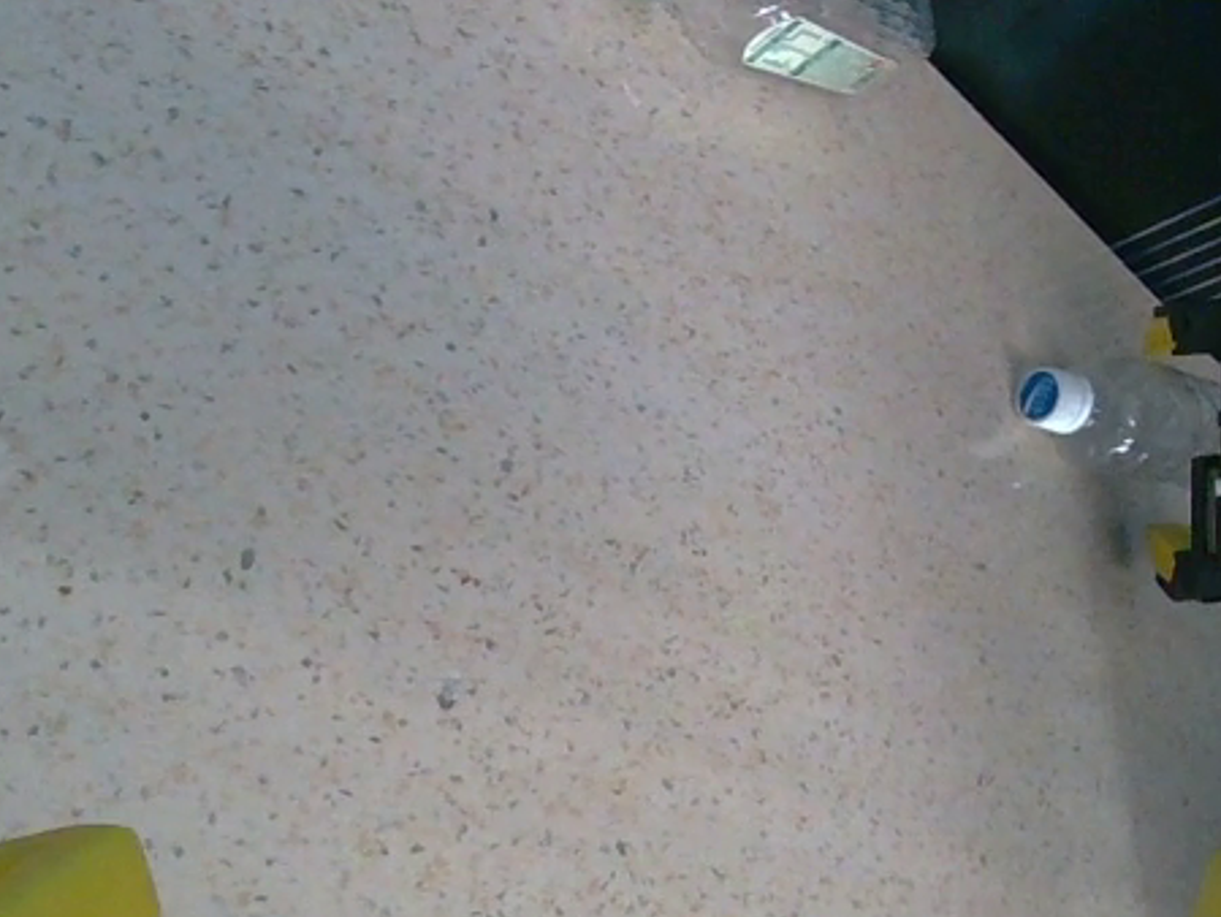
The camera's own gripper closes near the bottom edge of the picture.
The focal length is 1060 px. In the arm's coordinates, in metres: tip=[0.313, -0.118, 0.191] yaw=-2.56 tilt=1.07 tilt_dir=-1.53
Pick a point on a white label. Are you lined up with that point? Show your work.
White label: at (799, 47)
Going straight down, the gripper lands at: (80, 897)
Gap right in the image ≈ 0.195 m
Gap up in the image ≈ 0.328 m
Image right, in the arm's axes = (cos(yaw), sin(yaw)) = (cos(-2.56), sin(-2.56)) = (-0.836, -0.549)
Image up, in the arm's axes = (-sin(yaw), cos(yaw)) = (0.549, -0.836)
Move = gap right · image right + gap up · image up = 0.195 · (-0.836, -0.549) + 0.328 · (0.549, -0.836) = (0.017, -0.381) m
Goal = tip + move = (0.313, -0.118) + (0.017, -0.381) = (0.330, -0.499) m
Length of the move = √(0.017² + (-0.381)²) = 0.381 m
Lined up (within 0.02 m)? 0.381 ≥ 0.02, so no
